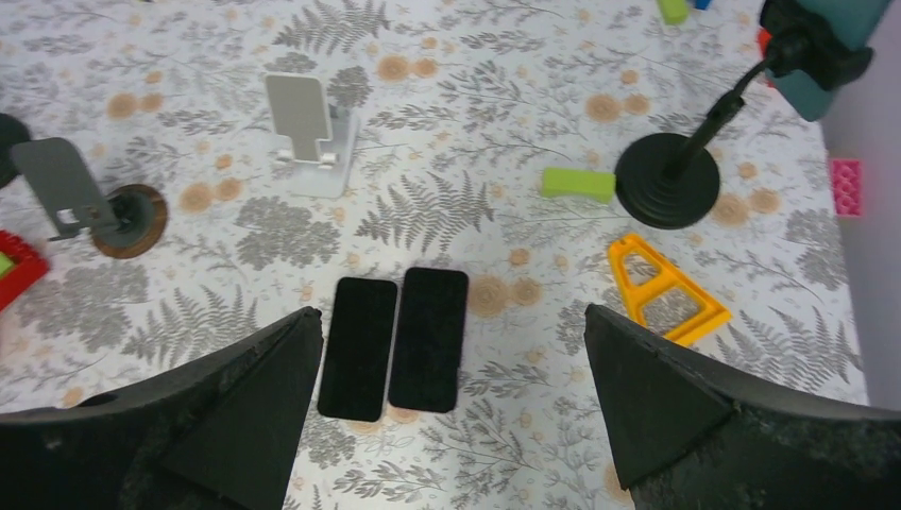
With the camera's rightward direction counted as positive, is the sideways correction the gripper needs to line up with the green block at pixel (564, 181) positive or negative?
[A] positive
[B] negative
[A] positive
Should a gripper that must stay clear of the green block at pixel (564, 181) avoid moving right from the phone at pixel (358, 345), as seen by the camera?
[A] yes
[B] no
[A] yes
